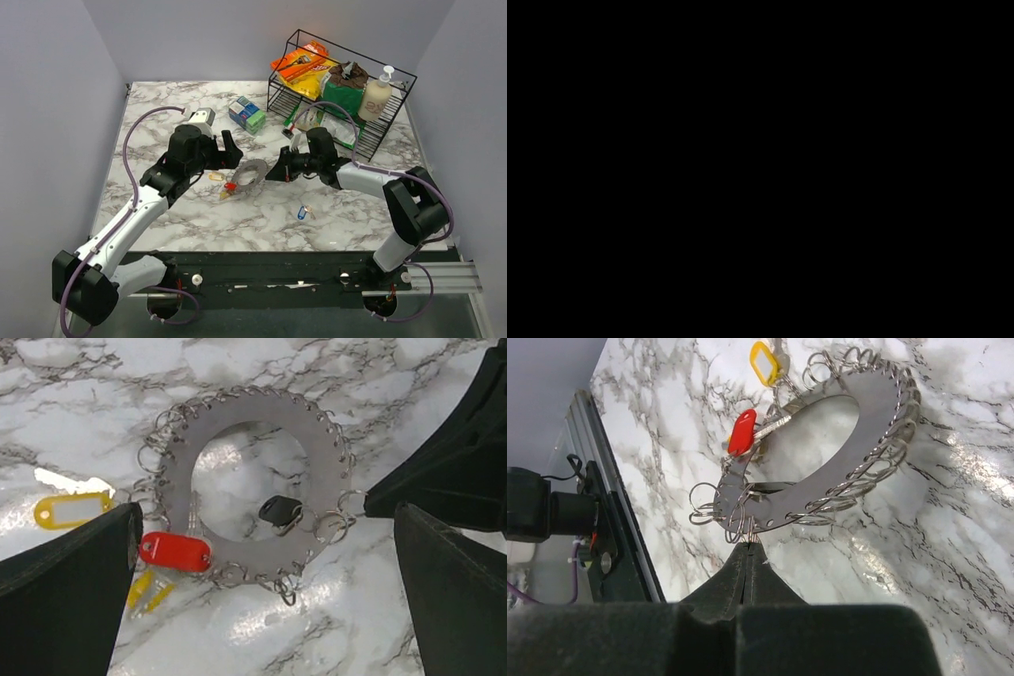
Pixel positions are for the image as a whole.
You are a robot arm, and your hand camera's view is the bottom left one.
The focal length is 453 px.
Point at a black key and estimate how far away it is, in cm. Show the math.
Position in the image: (280, 512)
Edges: (273, 526), (288, 497)
Apparent size = sqrt((288 - 273)^2 + (526 - 497)^2) = 33 px
True size ≈ 2.3 cm
Distance = focal length * true size / apparent size = 453 * 2.3 / 33 = 31.6 cm
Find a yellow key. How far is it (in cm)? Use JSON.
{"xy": [73, 510], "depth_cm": 30.5}
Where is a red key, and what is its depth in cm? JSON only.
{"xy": [175, 550], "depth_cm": 29.3}
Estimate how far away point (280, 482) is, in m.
0.367
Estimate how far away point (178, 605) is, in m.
0.322
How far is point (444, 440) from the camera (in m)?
0.264
